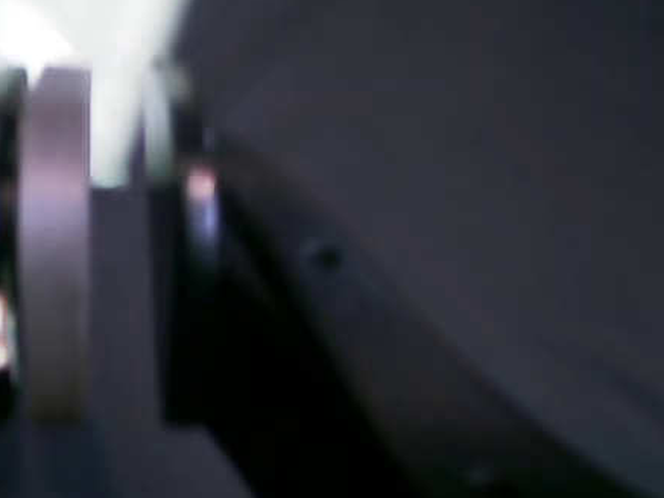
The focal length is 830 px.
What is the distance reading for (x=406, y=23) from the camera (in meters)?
0.251

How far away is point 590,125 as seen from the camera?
0.262 metres

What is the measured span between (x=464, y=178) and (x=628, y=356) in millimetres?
64

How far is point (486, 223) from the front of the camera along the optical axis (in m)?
0.252

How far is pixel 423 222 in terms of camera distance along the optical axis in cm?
24.8

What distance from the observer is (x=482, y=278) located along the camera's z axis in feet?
0.821

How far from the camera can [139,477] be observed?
222 millimetres

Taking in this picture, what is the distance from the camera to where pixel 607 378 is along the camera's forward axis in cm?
25.6

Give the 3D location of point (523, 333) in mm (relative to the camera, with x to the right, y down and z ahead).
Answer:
(49, 22, 252)

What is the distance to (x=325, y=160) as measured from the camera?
242 mm

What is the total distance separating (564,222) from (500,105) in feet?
0.121

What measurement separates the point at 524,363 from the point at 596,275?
0.106 feet

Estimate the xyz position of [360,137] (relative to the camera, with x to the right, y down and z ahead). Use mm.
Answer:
(7, -32, 245)

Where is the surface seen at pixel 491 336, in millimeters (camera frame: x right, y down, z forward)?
(41, 23, 249)

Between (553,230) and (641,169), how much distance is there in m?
0.031

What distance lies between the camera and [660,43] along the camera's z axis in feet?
0.881
